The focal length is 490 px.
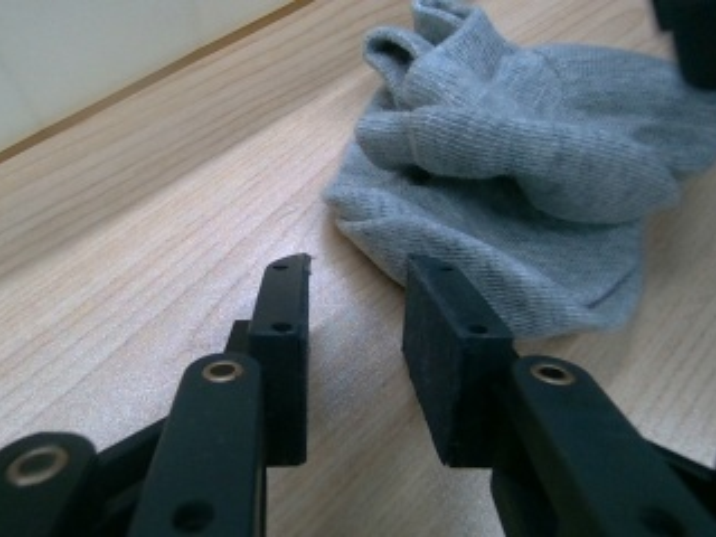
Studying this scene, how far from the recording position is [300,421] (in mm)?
69

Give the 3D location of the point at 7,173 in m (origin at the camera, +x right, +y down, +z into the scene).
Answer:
(-0.101, -0.027, 0.129)

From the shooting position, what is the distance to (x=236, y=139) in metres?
0.14

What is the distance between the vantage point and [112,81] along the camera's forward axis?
0.14 metres

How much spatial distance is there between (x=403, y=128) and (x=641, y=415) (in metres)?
0.08

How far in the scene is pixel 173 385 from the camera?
102 mm

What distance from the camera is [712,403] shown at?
111 mm

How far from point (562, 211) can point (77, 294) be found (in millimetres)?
112

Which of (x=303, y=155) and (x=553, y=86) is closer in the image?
(x=553, y=86)

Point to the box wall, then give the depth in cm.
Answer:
(5, 77), 11.6 cm

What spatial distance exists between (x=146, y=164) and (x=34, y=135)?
35 mm

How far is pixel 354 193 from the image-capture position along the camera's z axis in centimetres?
10.3

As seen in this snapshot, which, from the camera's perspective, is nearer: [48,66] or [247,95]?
[48,66]

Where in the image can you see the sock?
(517, 177)

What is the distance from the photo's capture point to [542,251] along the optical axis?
108mm

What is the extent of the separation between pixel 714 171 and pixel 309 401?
133 millimetres

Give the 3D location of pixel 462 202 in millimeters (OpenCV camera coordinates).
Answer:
(23, -15, 110)

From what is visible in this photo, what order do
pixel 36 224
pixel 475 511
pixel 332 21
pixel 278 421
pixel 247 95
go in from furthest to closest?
pixel 332 21 → pixel 247 95 → pixel 36 224 → pixel 475 511 → pixel 278 421

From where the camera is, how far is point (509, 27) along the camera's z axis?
0.18m
